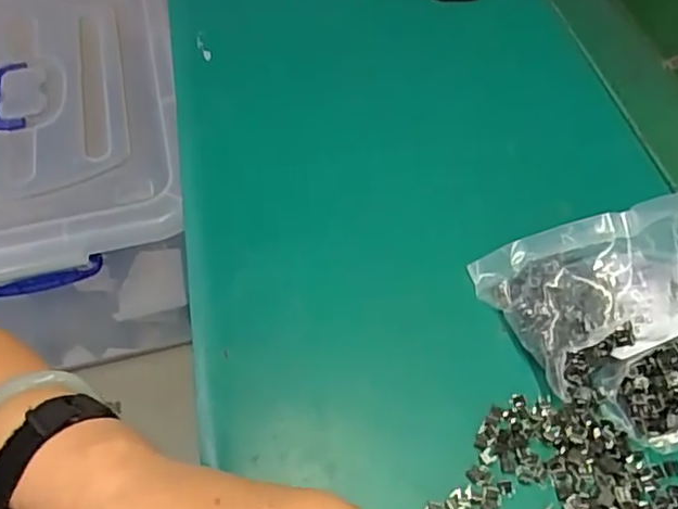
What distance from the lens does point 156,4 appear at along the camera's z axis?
1.079 meters

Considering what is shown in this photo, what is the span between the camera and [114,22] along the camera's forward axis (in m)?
1.131

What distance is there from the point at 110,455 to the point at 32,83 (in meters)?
0.924

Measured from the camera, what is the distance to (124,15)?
3.640 ft

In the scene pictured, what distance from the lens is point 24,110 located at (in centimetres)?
95.5

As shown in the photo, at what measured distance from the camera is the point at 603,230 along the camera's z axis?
1.081ft

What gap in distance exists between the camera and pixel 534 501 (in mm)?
300

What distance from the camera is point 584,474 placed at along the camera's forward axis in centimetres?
30.5

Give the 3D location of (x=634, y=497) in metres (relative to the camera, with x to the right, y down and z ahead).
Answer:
(0.134, 0.110, 0.299)

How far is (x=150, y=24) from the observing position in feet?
3.564

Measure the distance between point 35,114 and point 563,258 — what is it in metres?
0.864

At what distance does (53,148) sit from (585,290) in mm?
826

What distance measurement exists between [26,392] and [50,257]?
0.601 meters

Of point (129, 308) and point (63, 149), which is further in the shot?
point (129, 308)

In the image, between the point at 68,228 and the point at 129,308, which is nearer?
the point at 68,228

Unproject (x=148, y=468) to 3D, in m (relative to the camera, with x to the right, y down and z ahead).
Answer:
(-0.065, 0.073, 0.222)

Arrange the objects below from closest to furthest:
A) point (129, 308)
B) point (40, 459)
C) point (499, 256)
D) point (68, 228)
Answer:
point (40, 459), point (499, 256), point (68, 228), point (129, 308)

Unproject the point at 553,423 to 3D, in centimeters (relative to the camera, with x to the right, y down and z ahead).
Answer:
(10.4, 8.2, 31.7)

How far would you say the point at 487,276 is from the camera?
36.3 cm

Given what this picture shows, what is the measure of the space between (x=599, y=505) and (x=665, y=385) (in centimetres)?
6.8

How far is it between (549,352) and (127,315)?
833 mm

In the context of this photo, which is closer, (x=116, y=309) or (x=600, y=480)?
(x=600, y=480)

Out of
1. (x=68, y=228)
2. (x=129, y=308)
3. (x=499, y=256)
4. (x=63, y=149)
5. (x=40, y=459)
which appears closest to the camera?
(x=40, y=459)
